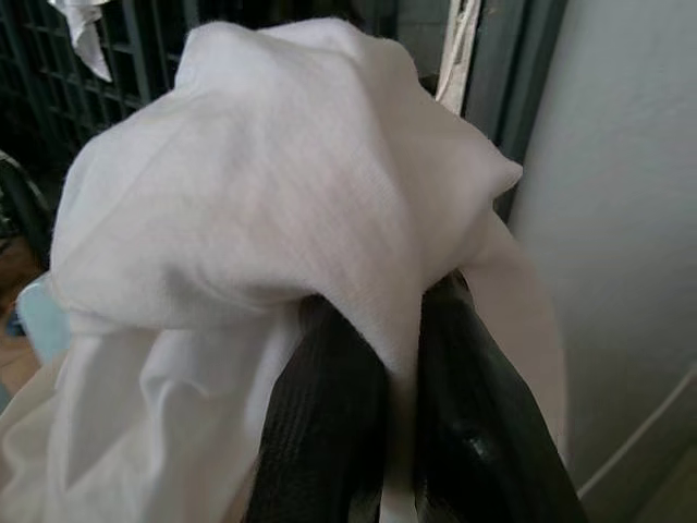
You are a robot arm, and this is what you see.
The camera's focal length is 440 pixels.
point x=447, y=283 depth from viewpoint - 7cm
point x=230, y=401 distance from viewpoint - 10cm
depth reading for point x=588, y=111 - 54cm
point x=313, y=69 / point x=661, y=113 distance - 56cm
point x=267, y=329 z distance from camera - 8cm
point x=661, y=113 rearward offset from point x=313, y=69 - 41cm
point x=562, y=191 range from camera - 59cm
